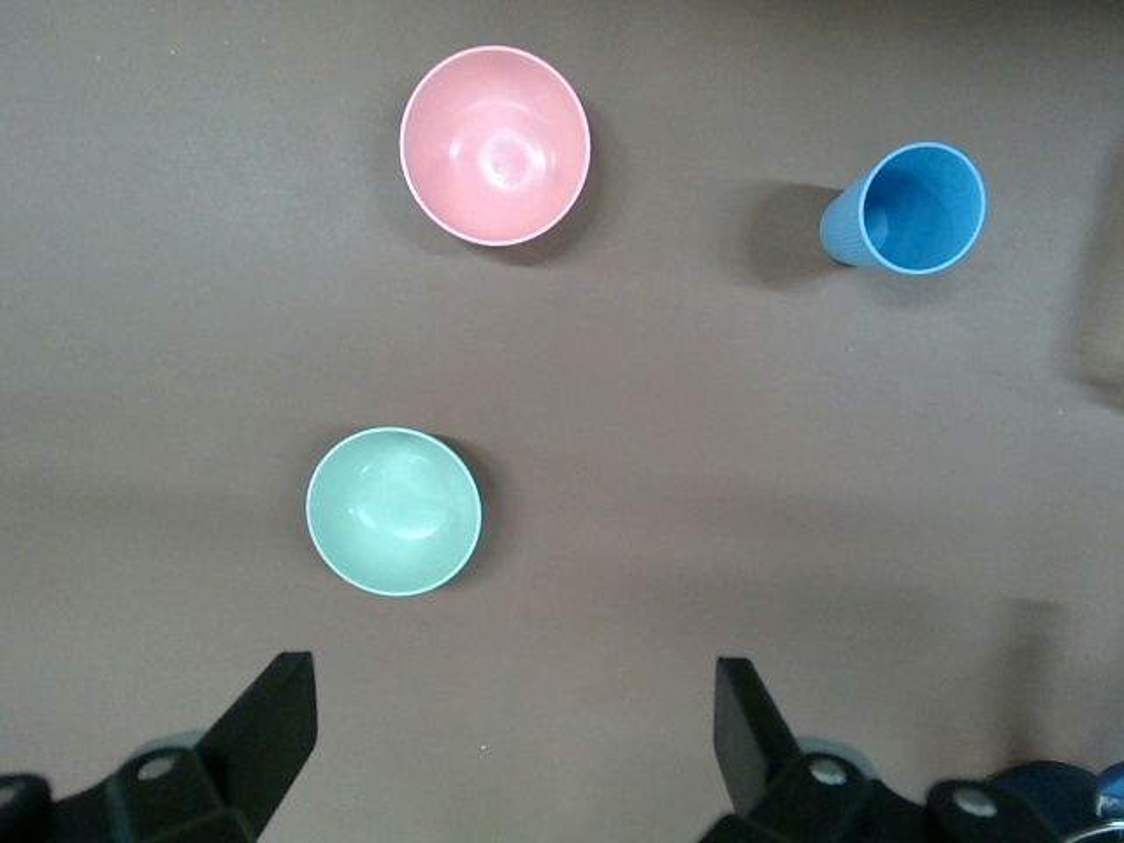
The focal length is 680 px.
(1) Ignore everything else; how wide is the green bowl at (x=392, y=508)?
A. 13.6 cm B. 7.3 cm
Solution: A
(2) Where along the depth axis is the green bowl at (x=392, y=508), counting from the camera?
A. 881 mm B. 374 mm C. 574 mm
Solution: C
